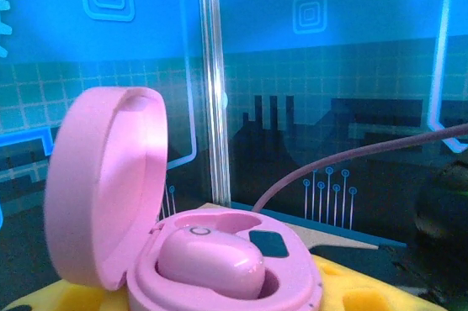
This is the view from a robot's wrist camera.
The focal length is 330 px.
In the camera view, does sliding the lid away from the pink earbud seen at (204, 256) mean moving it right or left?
Left
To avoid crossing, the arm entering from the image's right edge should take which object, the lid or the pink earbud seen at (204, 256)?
The pink earbud
